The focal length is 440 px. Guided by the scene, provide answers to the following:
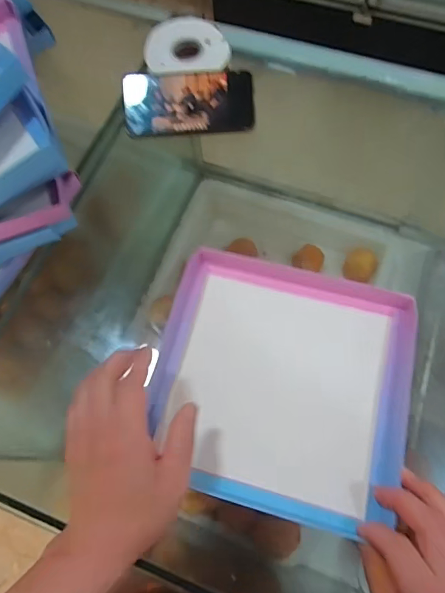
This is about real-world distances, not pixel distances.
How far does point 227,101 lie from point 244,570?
609 millimetres

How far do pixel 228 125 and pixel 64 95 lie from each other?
3.559 ft

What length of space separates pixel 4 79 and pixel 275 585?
0.666 metres

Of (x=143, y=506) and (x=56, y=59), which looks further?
(x=56, y=59)

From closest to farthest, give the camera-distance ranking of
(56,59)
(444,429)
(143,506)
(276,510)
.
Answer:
(143,506) → (276,510) → (444,429) → (56,59)

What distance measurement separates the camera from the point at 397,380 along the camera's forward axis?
41.8 centimetres

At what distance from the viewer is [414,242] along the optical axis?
0.829 m

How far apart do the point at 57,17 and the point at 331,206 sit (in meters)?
1.010

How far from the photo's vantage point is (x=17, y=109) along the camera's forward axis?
41.2 centimetres

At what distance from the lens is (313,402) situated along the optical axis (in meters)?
0.417

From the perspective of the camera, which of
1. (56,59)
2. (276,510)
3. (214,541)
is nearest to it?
(276,510)

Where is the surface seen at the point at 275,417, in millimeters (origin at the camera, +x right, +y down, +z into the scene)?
(50, 115, 416)

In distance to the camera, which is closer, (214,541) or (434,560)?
(434,560)

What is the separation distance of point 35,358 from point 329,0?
1.654 m

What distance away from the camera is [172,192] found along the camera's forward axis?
872 mm

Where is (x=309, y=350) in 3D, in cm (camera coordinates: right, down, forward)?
(8.4, 5.2, 42.7)

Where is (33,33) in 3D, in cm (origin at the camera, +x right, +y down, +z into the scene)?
(-24.2, -33.6, 55.9)

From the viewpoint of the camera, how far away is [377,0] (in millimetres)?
1470

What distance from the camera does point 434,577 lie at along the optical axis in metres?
0.314

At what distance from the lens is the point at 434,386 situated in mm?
763

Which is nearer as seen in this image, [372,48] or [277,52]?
[277,52]

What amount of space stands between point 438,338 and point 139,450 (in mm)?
652

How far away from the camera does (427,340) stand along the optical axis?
787mm
